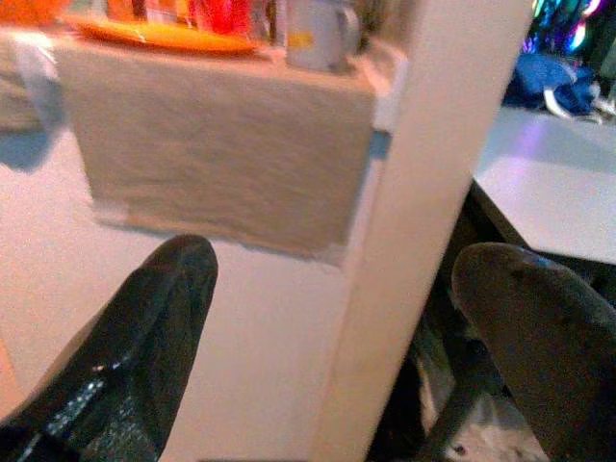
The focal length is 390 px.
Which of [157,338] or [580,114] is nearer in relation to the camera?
[157,338]

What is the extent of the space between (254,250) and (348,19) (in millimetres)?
310

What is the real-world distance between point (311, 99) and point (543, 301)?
14.70 inches

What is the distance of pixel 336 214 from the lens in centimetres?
48.2

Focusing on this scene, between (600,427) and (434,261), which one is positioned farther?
(434,261)

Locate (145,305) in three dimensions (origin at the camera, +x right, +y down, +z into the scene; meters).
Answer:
(-0.028, 0.014, 0.067)

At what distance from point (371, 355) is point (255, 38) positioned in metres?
0.570

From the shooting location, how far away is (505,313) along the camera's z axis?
83 mm

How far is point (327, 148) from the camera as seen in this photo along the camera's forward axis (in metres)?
0.436

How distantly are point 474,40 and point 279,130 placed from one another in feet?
0.699

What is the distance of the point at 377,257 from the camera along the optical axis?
1.679ft

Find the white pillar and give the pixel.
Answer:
(434, 183)

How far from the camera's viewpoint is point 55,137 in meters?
0.473

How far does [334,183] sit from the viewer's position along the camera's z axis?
0.458 meters

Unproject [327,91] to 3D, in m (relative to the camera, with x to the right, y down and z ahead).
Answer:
(0.020, -0.140, 0.410)

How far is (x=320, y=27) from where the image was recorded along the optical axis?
0.463m

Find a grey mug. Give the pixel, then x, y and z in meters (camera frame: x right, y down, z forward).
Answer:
(318, 35), at (0.012, -0.229, 0.467)

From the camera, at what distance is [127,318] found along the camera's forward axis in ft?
0.211

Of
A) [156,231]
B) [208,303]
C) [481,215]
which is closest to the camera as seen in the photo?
[208,303]
